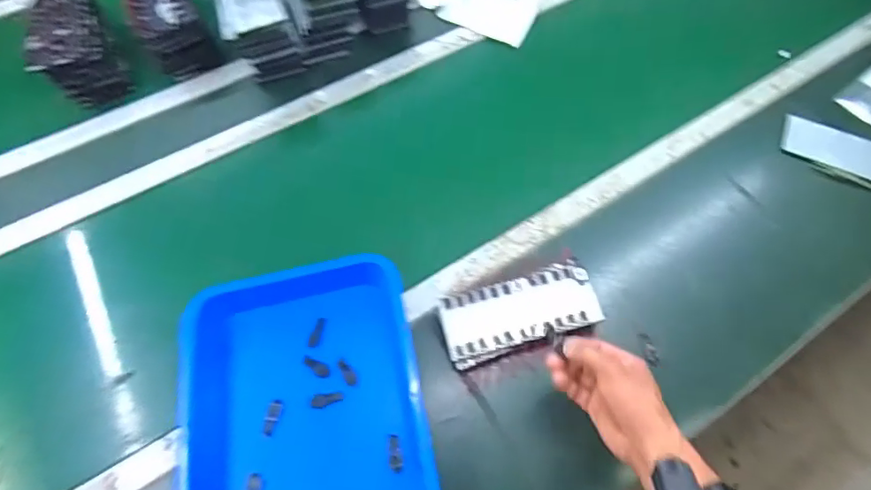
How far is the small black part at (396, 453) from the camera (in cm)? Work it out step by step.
Edge pixels: (395, 434), (396, 472)
Physical size: about 4.4 cm
Size in pixels = sqrt((396 - 395)^2 + (472 - 434)^2) = 38 px
Focal length: about 520 px
Distance from the camera = focal length * physical size / size in pixels = 520 * 4.4 / 38 = 60.2 cm
